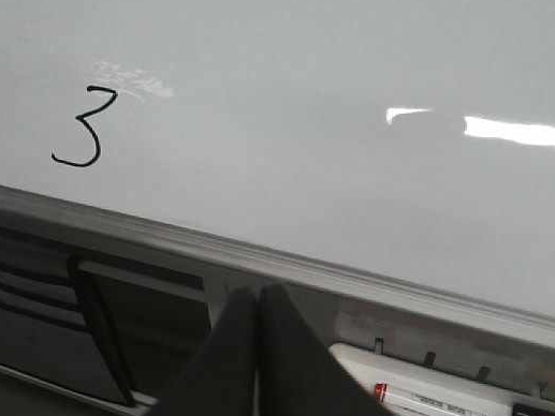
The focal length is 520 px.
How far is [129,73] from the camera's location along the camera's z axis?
34.9 centimetres

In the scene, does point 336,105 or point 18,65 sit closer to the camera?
point 336,105

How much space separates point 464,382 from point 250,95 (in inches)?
11.10

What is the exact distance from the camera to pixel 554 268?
0.30 m

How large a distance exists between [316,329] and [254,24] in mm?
256

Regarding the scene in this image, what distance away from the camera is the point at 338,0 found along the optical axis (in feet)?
0.99

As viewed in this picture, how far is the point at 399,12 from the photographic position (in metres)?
0.29

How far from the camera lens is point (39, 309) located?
558mm

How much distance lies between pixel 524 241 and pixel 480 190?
3.7 cm

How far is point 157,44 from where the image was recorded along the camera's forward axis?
340 millimetres

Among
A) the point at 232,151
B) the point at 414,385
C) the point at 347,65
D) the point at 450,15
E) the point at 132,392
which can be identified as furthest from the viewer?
the point at 132,392

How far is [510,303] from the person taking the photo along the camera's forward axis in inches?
12.19

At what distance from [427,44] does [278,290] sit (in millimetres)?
226

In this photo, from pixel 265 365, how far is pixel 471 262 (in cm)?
24.6

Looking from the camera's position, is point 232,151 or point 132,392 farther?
point 132,392

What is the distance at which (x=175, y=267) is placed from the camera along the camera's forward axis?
418 mm

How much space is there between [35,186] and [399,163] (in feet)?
0.86

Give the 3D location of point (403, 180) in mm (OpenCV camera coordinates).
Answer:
(74, -16, 311)

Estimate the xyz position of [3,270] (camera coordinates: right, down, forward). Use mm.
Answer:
(-277, 63, 531)

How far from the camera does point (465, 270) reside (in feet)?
1.02

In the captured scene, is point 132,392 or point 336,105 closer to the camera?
point 336,105

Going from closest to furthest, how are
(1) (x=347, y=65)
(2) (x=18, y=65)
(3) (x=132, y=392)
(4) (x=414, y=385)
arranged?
1. (1) (x=347, y=65)
2. (2) (x=18, y=65)
3. (4) (x=414, y=385)
4. (3) (x=132, y=392)

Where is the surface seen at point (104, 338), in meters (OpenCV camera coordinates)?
(-0.186, 0.140, 0.572)
